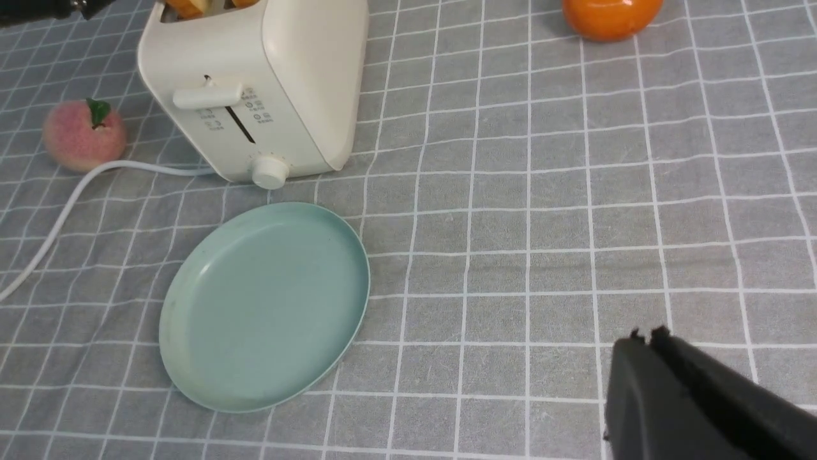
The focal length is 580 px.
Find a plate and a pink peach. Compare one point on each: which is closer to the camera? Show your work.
Plate: pixel (265, 307), depth ≈ 50.5 cm
Pink peach: pixel (83, 145), depth ≈ 60.6 cm
Comparison: 50.5 < 60.6
Answer: plate
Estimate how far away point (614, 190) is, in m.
0.480
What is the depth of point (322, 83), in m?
0.487
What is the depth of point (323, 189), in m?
0.558
